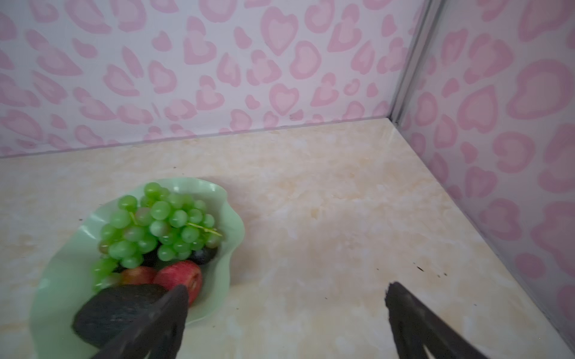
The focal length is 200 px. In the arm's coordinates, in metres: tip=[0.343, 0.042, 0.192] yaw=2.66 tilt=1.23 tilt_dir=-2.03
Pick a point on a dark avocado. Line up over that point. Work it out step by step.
Dark avocado: at (202, 256)
Going straight down, the gripper lands at: (294, 347)
Error right in the image: about -0.117 m
Error up in the image: about 0.087 m
Image right, in the arm's axes = (cos(yaw), sin(yaw)) = (cos(2.66), sin(2.66)) = (-0.886, 0.463)
Image up, in the arm's axes = (-sin(yaw), cos(yaw)) = (-0.463, -0.886)
Move = error right * image right + error up * image up = -0.117 * (-0.886, 0.463) + 0.087 * (-0.463, -0.886) = (0.063, -0.131) m
New position = tip + move = (0.343, 0.042) + (0.063, -0.131) = (0.406, -0.089) m
Length of the move = sqrt(0.063^2 + (-0.131)^2) = 0.145 m
Lined up already (within 0.02 m)? 0.145 >= 0.02, so no
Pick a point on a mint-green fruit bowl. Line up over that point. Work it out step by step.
Mint-green fruit bowl: at (64, 287)
Going straight down, the gripper lands at: (294, 347)
Error right in the image: about -0.263 m
Error up in the image: about 0.051 m
Image right, in the arm's axes = (cos(yaw), sin(yaw)) = (cos(2.66), sin(2.66)) = (-0.886, 0.463)
Image up, in the arm's axes = (-sin(yaw), cos(yaw)) = (-0.463, -0.886)
Move = error right * image right + error up * image up = -0.263 * (-0.886, 0.463) + 0.051 * (-0.463, -0.886) = (0.209, -0.167) m
New position = tip + move = (0.343, 0.042) + (0.209, -0.167) = (0.552, -0.125) m
Length of the move = sqrt(0.209^2 + (-0.167)^2) = 0.268 m
Lined up already (within 0.02 m)? 0.268 >= 0.02, so no
